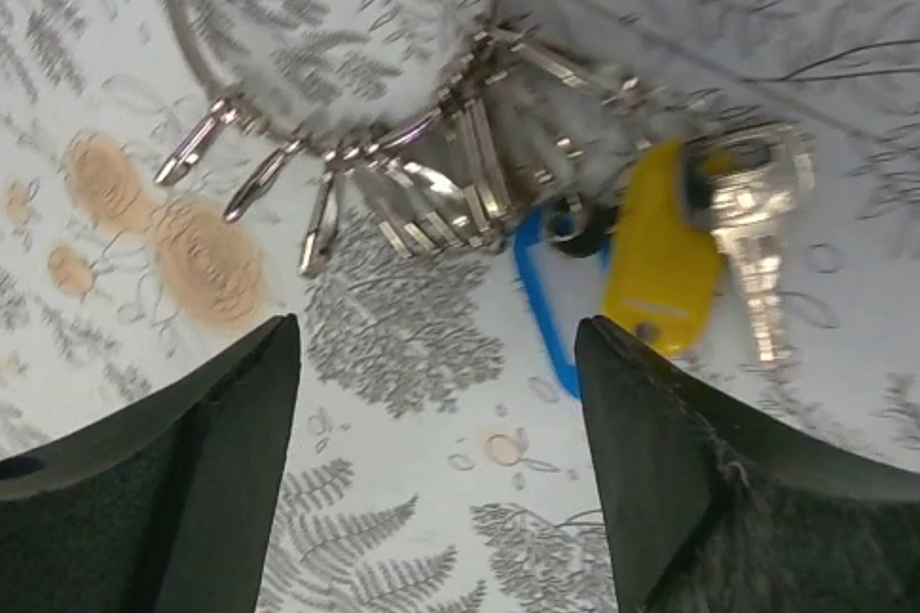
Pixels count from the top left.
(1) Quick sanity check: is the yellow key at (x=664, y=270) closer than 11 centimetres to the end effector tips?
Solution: Yes.
